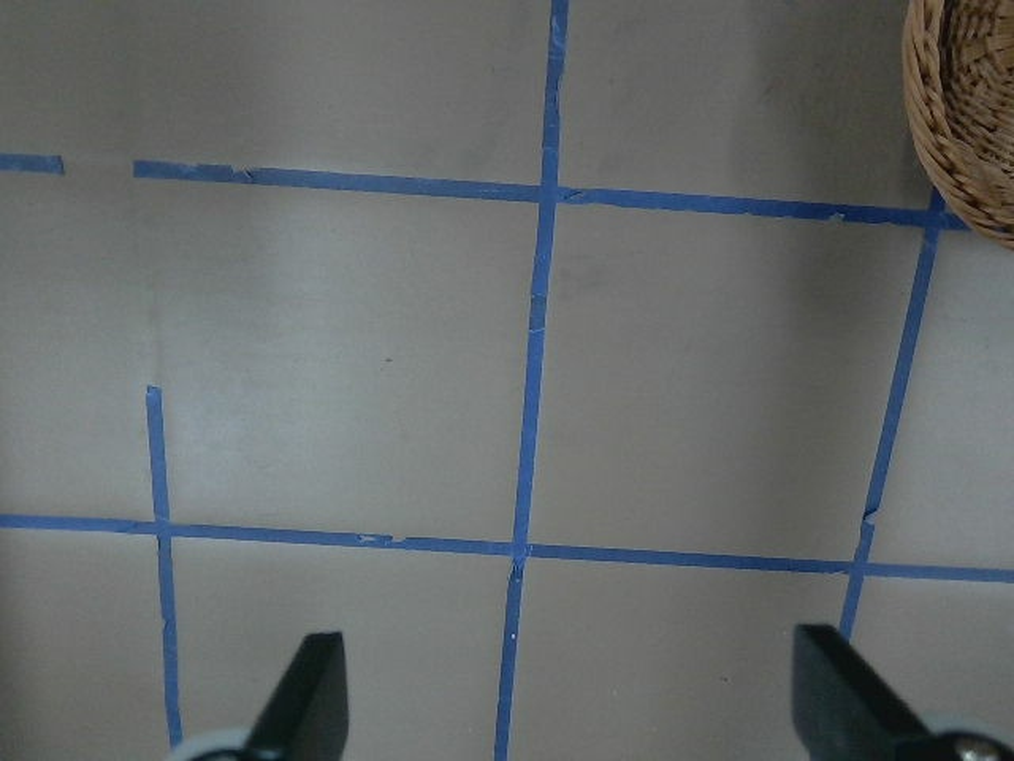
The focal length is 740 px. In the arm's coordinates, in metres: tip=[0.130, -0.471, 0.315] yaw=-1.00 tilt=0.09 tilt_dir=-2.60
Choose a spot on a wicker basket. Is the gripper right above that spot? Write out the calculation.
Wicker basket: at (959, 40)
Going straight down, the gripper lands at: (531, 368)
Gap right in the picture ~ 0.241 m
Gap up in the picture ~ 0.186 m
Picture right, in the arm's axes = (cos(yaw), sin(yaw)) = (cos(-1.00), sin(-1.00)) = (0.540, -0.841)
Picture up, in the arm's axes = (-sin(yaw), cos(yaw)) = (0.841, 0.540)
Move = gap right * picture right + gap up * picture up = 0.241 * (0.540, -0.841) + 0.186 * (0.841, 0.540) = (0.287, -0.102) m
Goal = tip + move = (0.130, -0.471) + (0.287, -0.102) = (0.417, -0.573) m
Length of the move = sqrt(0.287**2 + (-0.102)**2) = 0.305 m
Lined up (within 0.02 m)? 0.305 >= 0.02, so no
